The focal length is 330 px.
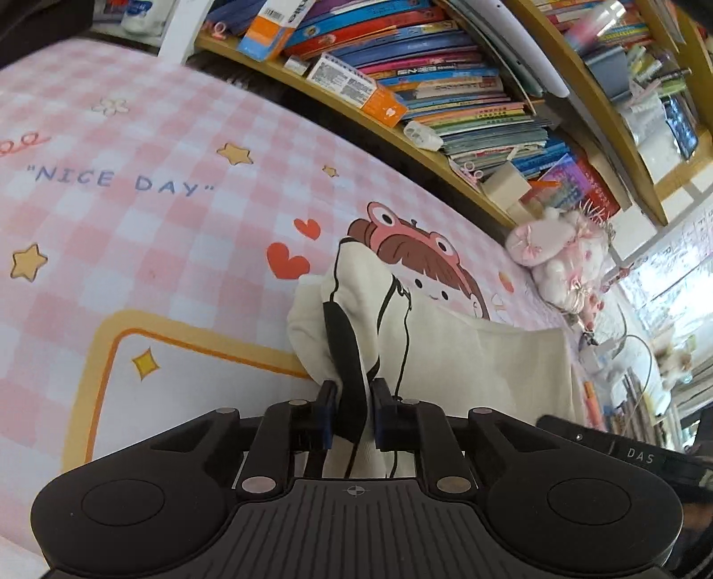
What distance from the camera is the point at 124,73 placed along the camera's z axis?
0.23 m

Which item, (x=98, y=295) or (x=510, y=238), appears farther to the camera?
(x=510, y=238)

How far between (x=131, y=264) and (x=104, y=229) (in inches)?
1.30

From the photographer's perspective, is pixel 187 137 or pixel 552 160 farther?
pixel 552 160

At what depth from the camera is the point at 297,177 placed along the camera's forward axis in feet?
0.96

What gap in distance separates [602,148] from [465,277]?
45.9cm

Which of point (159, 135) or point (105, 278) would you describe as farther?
point (159, 135)

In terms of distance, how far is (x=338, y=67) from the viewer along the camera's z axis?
1.134 feet

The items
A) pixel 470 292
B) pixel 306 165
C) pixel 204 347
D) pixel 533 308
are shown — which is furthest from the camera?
pixel 533 308

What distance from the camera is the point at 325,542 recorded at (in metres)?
0.04

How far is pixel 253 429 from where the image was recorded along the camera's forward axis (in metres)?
0.09

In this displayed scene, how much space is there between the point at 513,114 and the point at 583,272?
301mm

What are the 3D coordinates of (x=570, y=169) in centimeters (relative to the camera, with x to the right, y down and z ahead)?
(39.7, -25.6, 48.9)

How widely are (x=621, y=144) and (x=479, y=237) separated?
34.3 centimetres

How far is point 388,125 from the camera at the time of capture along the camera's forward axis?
1.375ft

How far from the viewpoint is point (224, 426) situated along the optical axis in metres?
0.08

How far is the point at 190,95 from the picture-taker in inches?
10.51

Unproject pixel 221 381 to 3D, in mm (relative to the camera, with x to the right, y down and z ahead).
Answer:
(-69, 38, 156)

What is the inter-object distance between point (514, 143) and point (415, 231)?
303 millimetres

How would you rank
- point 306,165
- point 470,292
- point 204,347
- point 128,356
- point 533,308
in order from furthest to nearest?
point 533,308, point 470,292, point 306,165, point 204,347, point 128,356

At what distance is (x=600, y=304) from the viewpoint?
1.927ft

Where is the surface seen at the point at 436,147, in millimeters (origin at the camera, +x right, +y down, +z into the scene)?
(119, -241, 454)

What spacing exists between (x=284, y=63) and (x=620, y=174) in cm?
68.3
